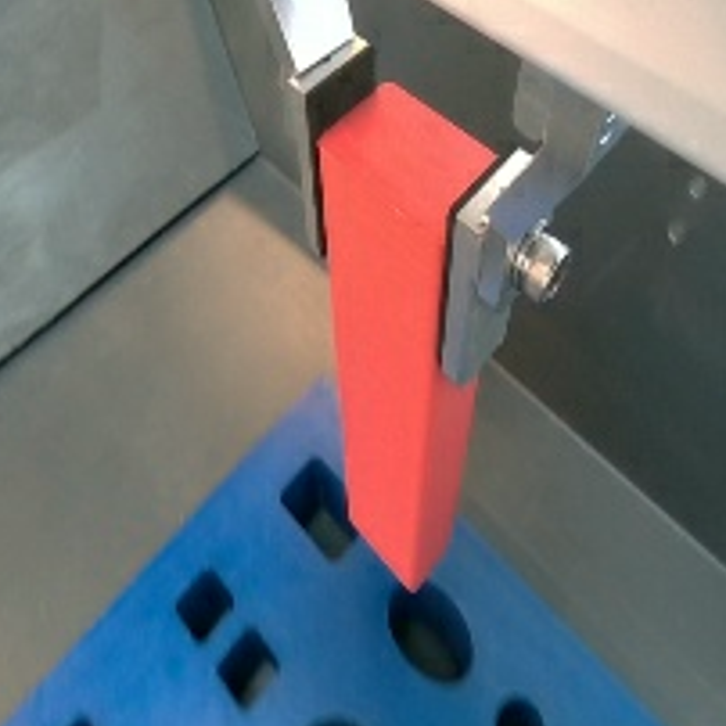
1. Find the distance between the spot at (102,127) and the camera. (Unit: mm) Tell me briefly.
It's 436 mm away.
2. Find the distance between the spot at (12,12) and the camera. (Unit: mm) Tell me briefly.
It's 408 mm away.
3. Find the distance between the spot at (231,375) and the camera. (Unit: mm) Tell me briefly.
It's 390 mm away.
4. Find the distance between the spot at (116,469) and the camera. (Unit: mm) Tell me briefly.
It's 358 mm away.
